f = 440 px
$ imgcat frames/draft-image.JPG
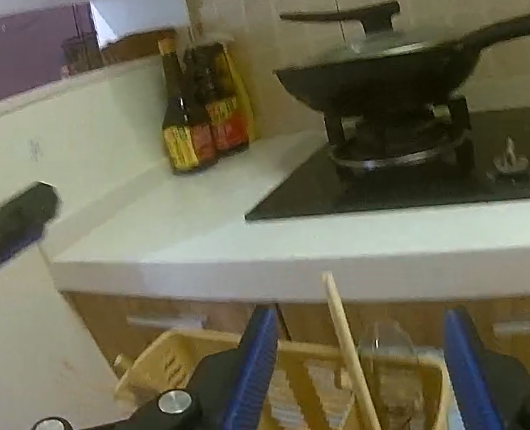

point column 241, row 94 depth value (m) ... 0.97
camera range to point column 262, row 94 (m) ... 1.02
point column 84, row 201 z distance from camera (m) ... 0.73
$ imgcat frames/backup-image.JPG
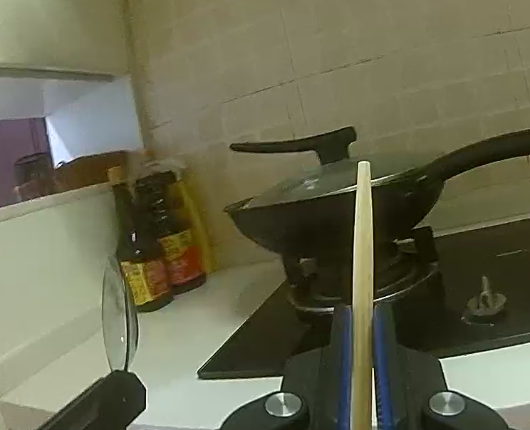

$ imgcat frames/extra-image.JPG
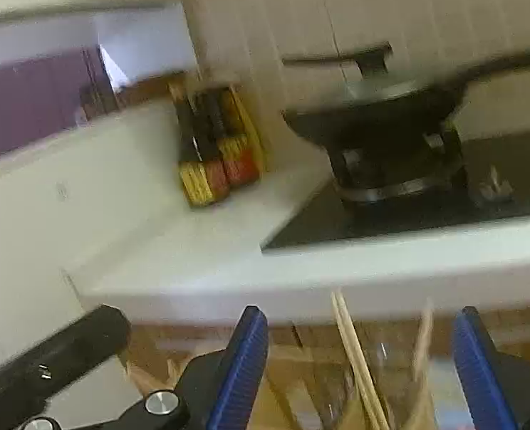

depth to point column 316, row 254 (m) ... 0.54
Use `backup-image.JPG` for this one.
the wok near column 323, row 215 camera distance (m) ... 0.49
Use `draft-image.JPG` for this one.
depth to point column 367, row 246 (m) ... 0.40
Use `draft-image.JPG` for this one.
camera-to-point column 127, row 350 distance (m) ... 0.67
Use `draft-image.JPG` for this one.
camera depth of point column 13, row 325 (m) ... 0.58
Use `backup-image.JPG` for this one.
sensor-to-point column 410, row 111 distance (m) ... 0.80
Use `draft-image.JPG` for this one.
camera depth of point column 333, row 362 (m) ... 0.23
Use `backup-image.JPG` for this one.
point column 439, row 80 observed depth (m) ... 0.77
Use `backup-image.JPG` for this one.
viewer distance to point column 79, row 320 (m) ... 0.72
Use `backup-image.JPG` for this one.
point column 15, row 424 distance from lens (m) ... 0.52
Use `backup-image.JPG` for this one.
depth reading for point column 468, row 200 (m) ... 0.79
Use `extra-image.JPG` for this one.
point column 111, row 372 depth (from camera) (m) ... 0.74
